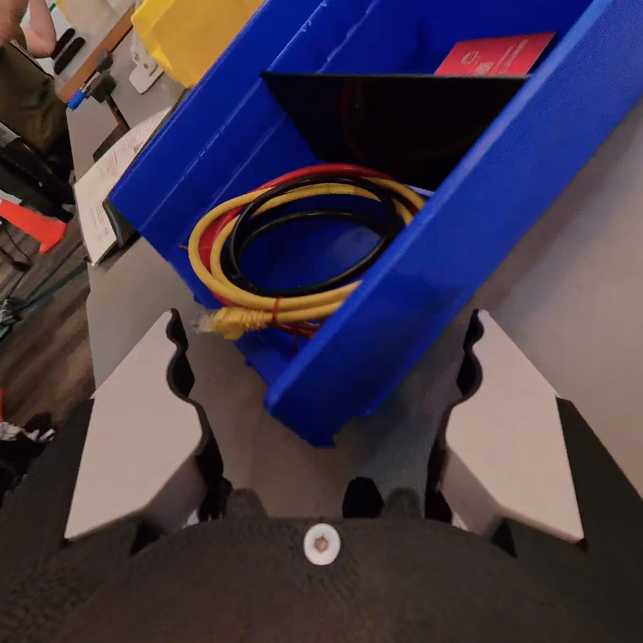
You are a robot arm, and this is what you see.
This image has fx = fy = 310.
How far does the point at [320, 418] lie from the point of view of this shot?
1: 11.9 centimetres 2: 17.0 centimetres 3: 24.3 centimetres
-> 1
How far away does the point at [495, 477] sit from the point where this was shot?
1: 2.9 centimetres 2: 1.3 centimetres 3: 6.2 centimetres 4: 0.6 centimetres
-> 3
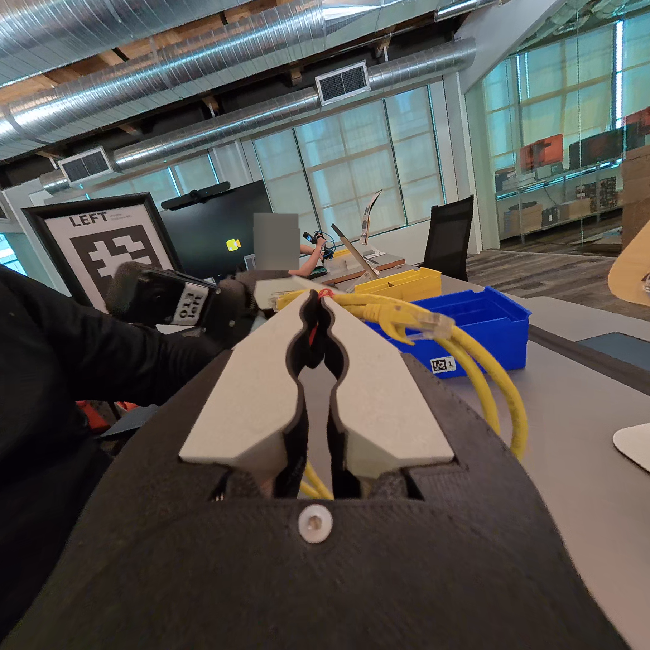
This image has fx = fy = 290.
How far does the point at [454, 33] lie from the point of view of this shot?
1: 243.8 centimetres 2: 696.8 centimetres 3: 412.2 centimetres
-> 3
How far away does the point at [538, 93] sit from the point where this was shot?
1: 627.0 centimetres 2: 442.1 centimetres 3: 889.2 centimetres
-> 2
